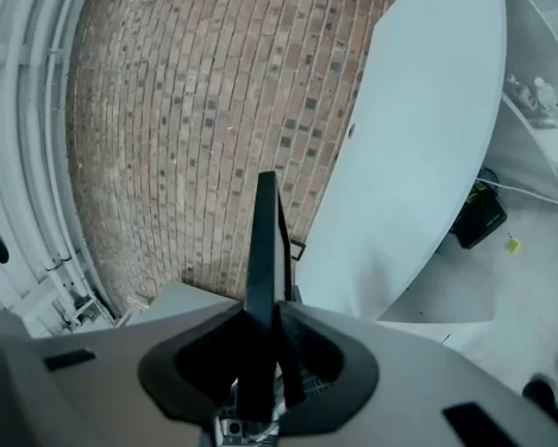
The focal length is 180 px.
Q1. distance from camera to point (348, 255)?
A1. 17.3 inches

Q2. distance from camera to point (407, 237)?
A2. 9.9 inches

Q3. distance from camera to point (168, 117)?
A3. 27.1 inches

Q4. distance from camera to point (173, 312)?
A4. 35.0 inches

